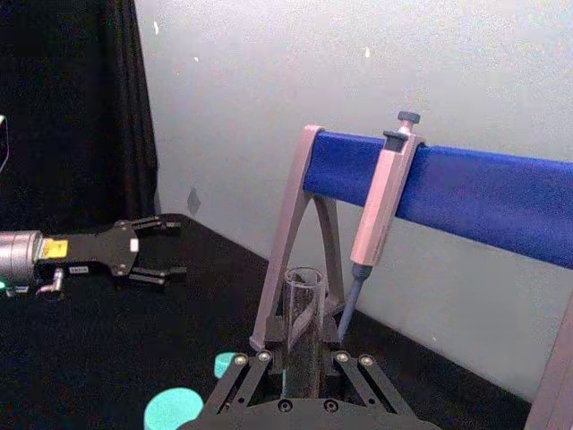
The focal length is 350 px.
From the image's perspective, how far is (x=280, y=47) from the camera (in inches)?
21.85

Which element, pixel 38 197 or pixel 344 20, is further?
pixel 38 197

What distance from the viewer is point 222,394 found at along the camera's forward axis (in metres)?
0.12

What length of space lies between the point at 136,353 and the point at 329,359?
368mm

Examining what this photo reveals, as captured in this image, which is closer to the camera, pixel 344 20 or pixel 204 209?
pixel 344 20

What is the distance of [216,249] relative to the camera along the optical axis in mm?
727

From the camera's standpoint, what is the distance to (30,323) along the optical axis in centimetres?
47.5

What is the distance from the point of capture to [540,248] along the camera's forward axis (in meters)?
0.24

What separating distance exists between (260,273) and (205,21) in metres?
0.50

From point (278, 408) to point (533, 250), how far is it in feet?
0.74

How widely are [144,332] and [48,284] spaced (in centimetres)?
14.6

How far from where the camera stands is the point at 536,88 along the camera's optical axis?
324 millimetres

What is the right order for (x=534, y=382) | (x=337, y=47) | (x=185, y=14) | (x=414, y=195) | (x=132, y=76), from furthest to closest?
(x=132, y=76) → (x=185, y=14) → (x=337, y=47) → (x=534, y=382) → (x=414, y=195)

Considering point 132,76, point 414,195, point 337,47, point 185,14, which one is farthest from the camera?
point 132,76

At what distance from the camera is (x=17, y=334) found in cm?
45.3

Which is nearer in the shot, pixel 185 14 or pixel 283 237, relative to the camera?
pixel 283 237

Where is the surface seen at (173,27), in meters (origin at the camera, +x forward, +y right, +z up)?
(0.778, -0.247, 0.418)

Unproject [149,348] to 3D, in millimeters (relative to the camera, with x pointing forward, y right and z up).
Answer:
(437, -167, -167)

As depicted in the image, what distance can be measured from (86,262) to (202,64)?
0.51 meters

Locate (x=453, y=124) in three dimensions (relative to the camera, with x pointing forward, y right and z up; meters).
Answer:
(0.386, 0.186, 0.099)

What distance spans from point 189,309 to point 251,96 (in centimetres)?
37.9

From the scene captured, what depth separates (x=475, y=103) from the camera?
0.36 metres

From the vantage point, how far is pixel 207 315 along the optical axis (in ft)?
1.67
